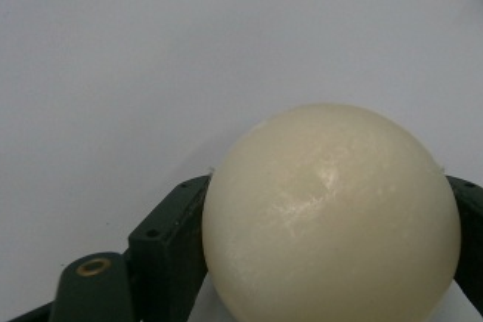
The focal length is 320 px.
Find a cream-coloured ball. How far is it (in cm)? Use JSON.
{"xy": [331, 238], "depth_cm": 6.7}
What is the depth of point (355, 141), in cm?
7.3
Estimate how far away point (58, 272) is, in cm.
10.5
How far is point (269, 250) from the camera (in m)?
0.068
